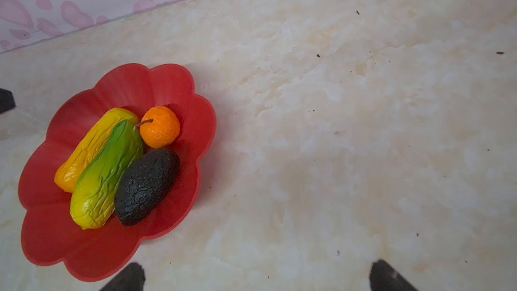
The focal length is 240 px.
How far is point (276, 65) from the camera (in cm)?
35.5
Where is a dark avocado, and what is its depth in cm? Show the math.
Pixel: (149, 177)
Edges: (127, 169), (161, 200)
Size in the image = √((161 − 127)² + (200 − 169)²) = 46 px
Physical size ≈ 5.0 cm
Depth = focal length × physical size / size in the image = 240 × 5.0 / 46 = 26.1 cm
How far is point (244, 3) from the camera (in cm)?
43.2
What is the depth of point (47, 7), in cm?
50.8
